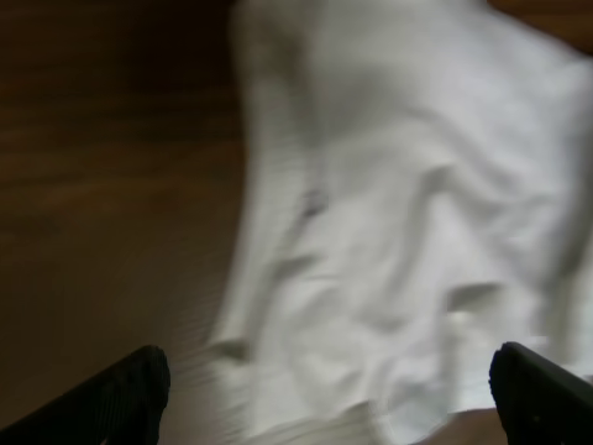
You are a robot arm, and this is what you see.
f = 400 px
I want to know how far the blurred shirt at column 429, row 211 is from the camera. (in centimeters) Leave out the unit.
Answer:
21.6
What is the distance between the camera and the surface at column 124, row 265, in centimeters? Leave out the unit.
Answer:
19.3
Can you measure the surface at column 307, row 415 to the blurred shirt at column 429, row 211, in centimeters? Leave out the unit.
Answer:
12.8
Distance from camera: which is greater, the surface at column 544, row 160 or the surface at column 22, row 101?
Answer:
surface at column 544, row 160
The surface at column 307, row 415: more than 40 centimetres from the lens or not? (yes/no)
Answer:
no
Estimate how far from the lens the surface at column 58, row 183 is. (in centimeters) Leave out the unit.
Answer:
18.5
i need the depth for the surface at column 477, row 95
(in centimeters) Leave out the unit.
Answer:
21.4
